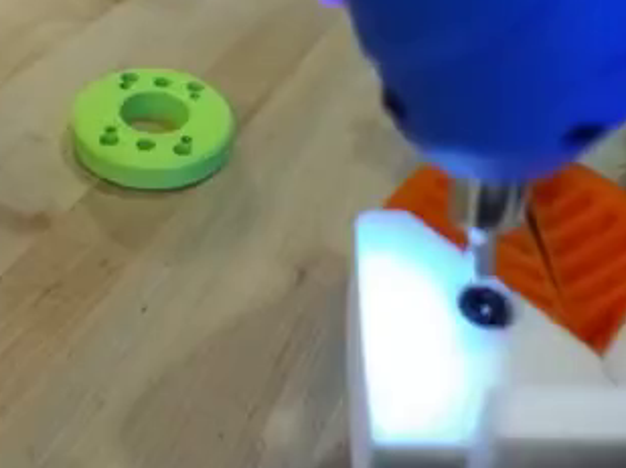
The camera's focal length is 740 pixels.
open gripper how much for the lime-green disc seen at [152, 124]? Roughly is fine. 0.08 m
